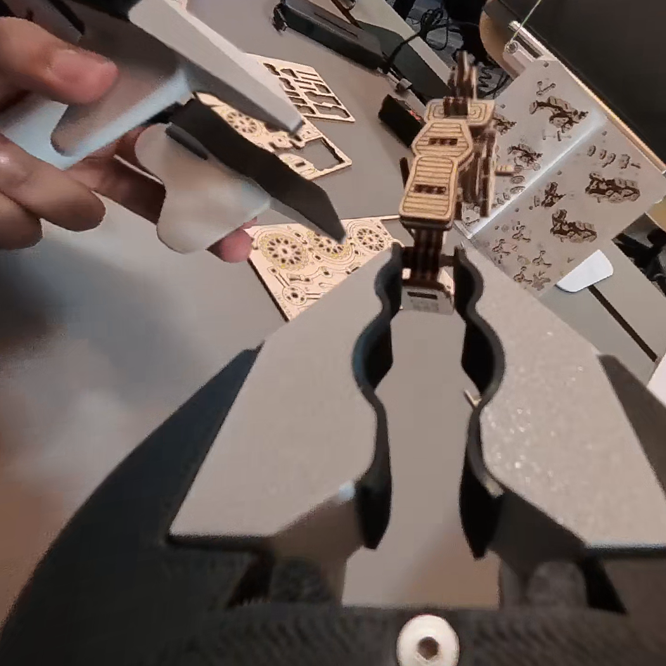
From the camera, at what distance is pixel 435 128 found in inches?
6.16

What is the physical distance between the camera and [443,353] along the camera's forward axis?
14.19 inches

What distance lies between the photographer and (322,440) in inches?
3.12

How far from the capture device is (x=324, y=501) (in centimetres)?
7.1

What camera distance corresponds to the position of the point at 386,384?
32.2 cm

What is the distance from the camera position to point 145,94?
0.17 meters

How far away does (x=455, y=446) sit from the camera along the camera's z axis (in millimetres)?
315

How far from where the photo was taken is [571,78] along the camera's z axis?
0.40 meters

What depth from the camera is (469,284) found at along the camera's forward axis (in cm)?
11.7
